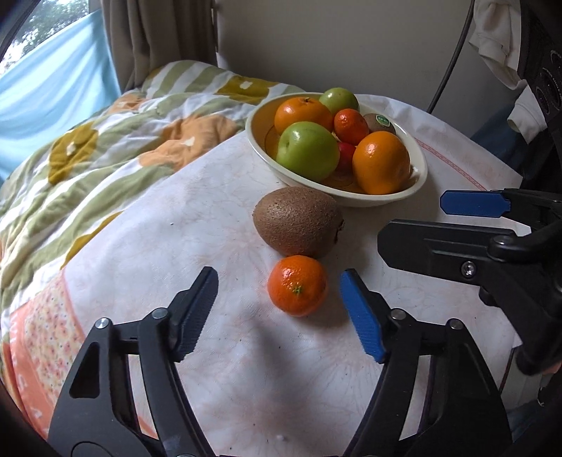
Horizontally in the image, is the cream bowl at pixel 418,179 on the left or the right of the brown kiwi?
Answer:
Right.
Does the width of the small orange mandarin fall short of 2 cm?
Answer:
No.
Is the cream bowl at pixel 418,179 sitting left or right of the small orange mandarin in the photo?
Answer:
Right.
